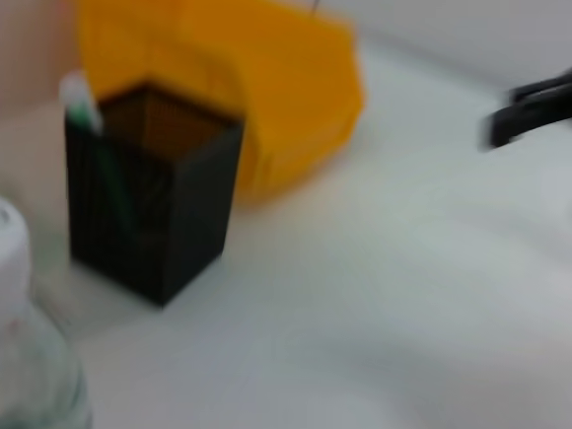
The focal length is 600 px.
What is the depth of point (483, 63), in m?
0.746
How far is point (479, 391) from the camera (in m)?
0.357
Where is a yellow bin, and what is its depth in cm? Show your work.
Pixel: (263, 61)
Edge pixels: (79, 30), (350, 133)
Size in pixels = √((350 − 79)² + (133 − 30)²) = 290 px
Actual size ≈ 23.7 cm
Depth = focal length × actual size ÷ size in pixels = 600 × 23.7 ÷ 290 = 49.0 cm
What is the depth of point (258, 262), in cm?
42.3
